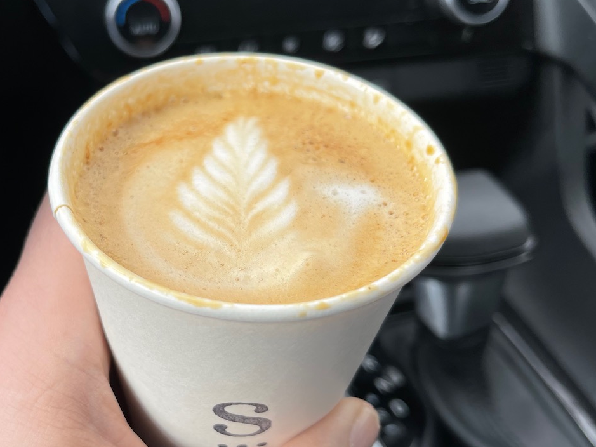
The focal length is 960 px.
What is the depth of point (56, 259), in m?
0.274
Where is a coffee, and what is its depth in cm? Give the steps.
Location: (252, 192)
Edges: (72, 183), (432, 203)
Span in the image = √((432 − 72)² + (203 − 183)²) = 361 px
Real span ≈ 9.0 cm
Depth = focal length × real span / span in the image = 960 × 9.0 / 361 = 23.9 cm
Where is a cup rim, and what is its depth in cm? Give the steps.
Location: (232, 306)
Edges: (49, 198), (449, 226)
Span in the image = √((449 − 49)² + (226 − 198)²) = 401 px
Real span ≈ 8.3 cm
Depth = focal length × real span / span in the image = 960 × 8.3 / 401 = 19.9 cm
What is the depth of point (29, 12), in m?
0.302
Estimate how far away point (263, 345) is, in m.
0.205
